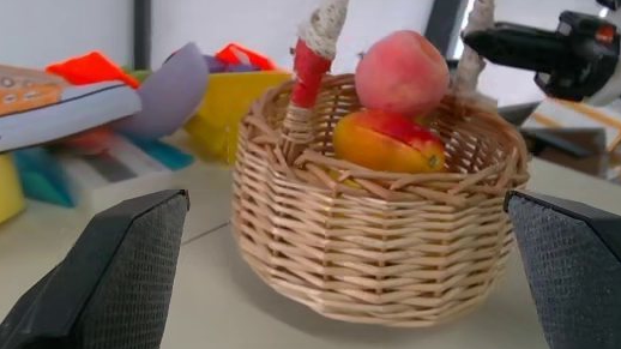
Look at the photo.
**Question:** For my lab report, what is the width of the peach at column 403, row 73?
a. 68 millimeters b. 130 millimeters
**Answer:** a

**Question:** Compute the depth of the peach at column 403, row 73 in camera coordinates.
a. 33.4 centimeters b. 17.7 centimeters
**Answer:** a

